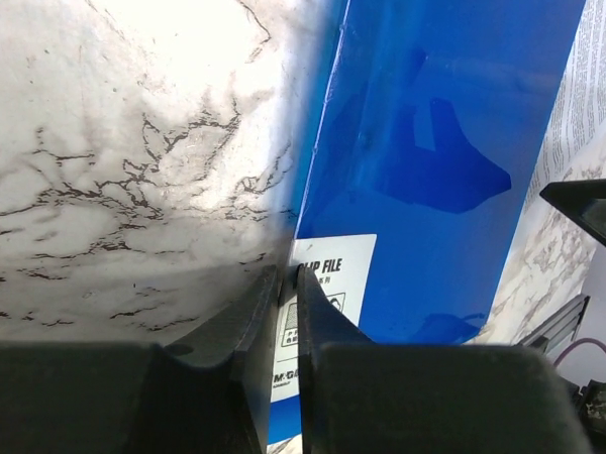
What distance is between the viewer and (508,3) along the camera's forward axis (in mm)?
208

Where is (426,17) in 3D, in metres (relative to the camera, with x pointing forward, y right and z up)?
(0.167, 0.053, 0.089)

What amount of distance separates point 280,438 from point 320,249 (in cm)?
9.5

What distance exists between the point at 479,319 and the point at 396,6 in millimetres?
272

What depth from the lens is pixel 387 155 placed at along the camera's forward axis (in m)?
0.178

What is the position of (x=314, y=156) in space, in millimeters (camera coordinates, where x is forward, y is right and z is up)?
(150, 4, 27)

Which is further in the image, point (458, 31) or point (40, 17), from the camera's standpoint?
point (458, 31)

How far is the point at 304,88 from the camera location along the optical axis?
5.46 inches

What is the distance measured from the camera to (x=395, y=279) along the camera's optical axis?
217mm

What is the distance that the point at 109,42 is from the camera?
0.095 meters

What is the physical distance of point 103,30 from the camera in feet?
0.305

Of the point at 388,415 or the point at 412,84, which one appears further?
the point at 412,84

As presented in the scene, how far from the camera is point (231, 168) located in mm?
129

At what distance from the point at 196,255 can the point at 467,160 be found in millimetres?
171

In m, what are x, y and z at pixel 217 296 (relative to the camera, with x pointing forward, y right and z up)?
(0.141, -0.030, -0.025)

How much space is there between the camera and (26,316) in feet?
0.331

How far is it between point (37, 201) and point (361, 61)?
0.118 meters

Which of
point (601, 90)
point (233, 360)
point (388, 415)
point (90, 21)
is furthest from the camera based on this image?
point (601, 90)

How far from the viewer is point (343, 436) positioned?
0.104ft

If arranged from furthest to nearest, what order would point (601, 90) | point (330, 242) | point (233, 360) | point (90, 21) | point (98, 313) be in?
point (601, 90), point (330, 242), point (98, 313), point (90, 21), point (233, 360)

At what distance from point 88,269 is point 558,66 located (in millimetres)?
320

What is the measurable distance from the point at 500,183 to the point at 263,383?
232 millimetres

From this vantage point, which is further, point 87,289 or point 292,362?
point 292,362
